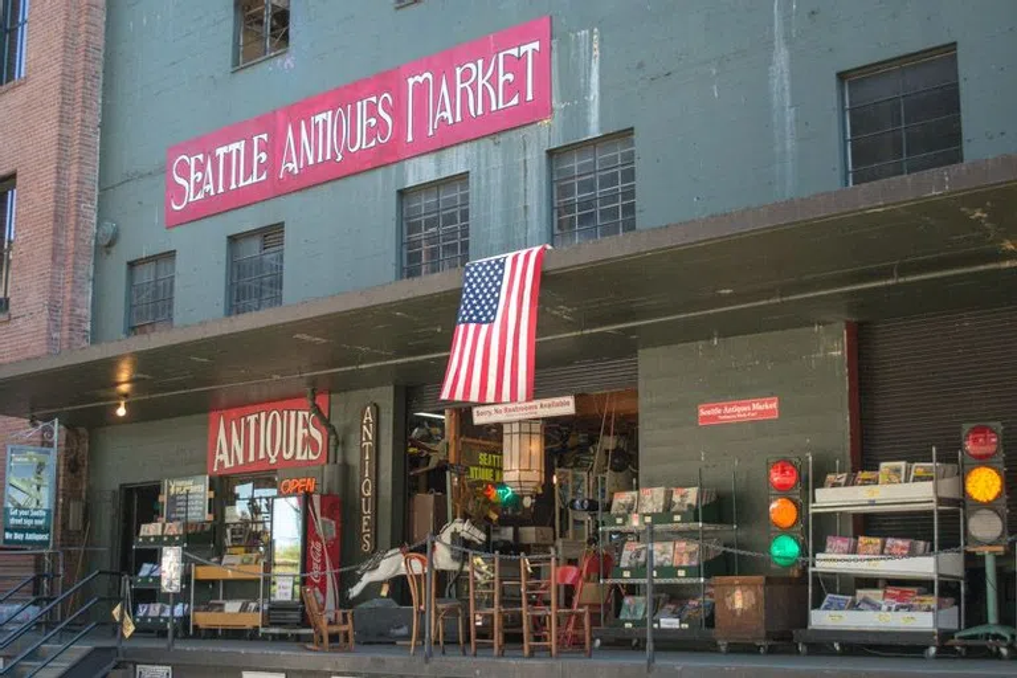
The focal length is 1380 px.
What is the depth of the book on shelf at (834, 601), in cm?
1324.2
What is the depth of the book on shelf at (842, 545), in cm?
1342.6
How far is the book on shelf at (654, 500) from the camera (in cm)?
1510.9
